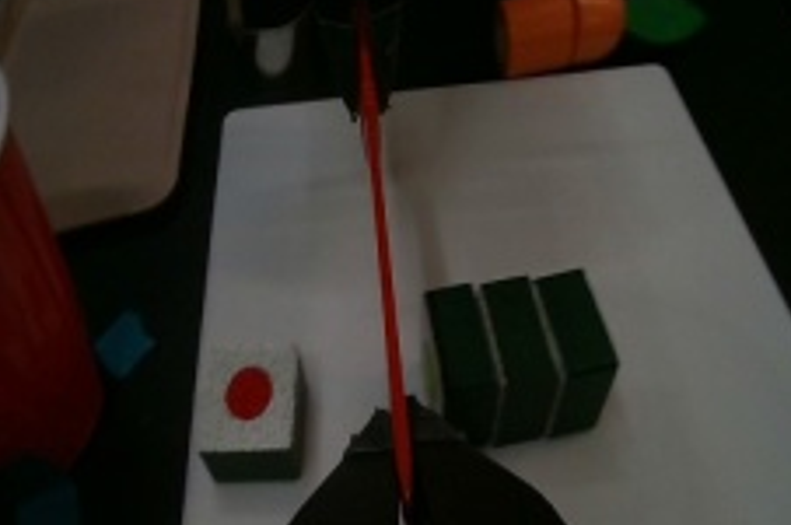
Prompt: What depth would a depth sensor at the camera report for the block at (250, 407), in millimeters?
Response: About 203 mm.

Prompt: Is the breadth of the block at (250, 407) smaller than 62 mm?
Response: Yes.

